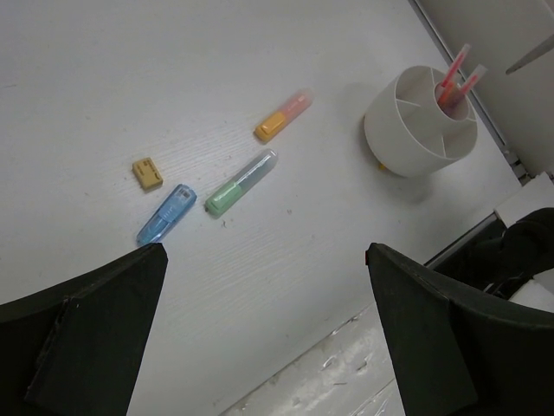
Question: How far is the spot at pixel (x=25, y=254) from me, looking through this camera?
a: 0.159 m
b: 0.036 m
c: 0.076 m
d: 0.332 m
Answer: d: 0.332 m

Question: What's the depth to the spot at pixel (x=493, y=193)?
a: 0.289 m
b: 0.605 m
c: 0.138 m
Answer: b: 0.605 m

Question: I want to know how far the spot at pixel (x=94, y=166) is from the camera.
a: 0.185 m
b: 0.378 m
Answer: b: 0.378 m

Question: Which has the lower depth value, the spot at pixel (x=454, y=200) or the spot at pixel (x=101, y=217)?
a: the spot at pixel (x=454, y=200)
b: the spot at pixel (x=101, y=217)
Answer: b: the spot at pixel (x=101, y=217)

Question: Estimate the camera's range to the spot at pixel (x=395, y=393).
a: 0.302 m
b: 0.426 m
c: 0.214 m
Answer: b: 0.426 m

